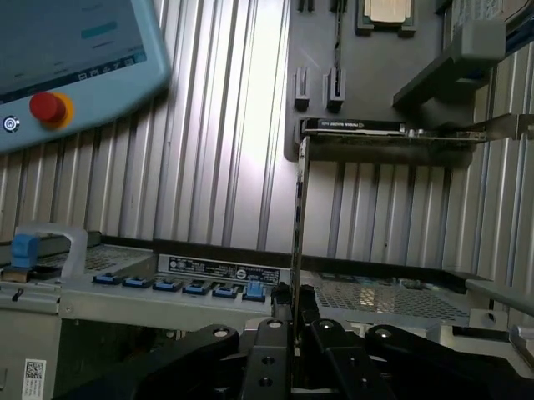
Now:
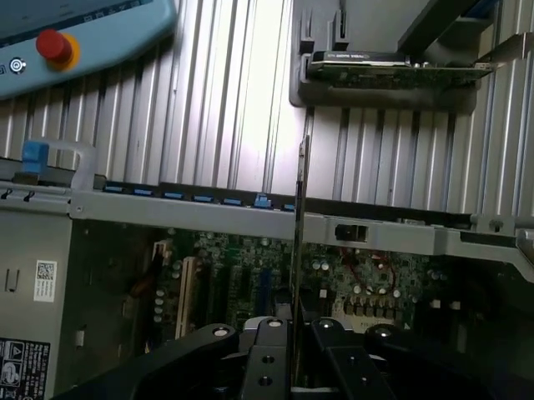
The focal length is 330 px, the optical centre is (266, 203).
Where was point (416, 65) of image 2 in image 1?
[411, 132]
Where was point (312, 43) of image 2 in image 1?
[307, 101]
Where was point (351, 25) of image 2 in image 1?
[346, 81]
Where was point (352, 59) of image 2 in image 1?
[346, 128]
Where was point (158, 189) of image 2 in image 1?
[152, 246]
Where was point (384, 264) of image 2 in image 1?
hidden
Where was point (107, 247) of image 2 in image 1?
[99, 326]
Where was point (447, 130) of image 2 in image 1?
[443, 183]
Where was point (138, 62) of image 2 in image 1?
[132, 115]
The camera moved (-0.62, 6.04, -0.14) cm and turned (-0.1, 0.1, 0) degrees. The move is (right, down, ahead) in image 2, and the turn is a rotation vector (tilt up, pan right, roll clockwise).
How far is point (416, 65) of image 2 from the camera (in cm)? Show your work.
In image 1: (411, 132)
Lens distortion: small
Corrected for the turn = (411, 132) rotated by (0.1, -0.1, 0) degrees = (410, 131)
Shift in y = 131 - 65 = 66 px
Pixels from centre = 131 - 203 = -72 px
Depth = (focal length × move down - pixels from centre × move ahead) / shift = (330 × 6.04 - (-72) × (-0.14)) / 66 = (1993.2 - 10.08) / 66 = 1983.12 / 66 = 30.0 cm
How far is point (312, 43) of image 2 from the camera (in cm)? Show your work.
In image 1: (307, 101)
Lens distortion: small
Corrected for the turn = (307, 101) rotated by (0.1, -0.1, 0) degrees = (306, 100)
Shift in y = 100 - 43 = 57 px
Pixels from centre = 100 - 203 = -103 px
Depth = (focal length × move down - pixels from centre × move ahead) / shift = (330 × 6.04 - (-103) × (-0.14)) / 57 = (1993.2 - 14.42) / 57 = 1978.78 / 57 = 34.7 cm
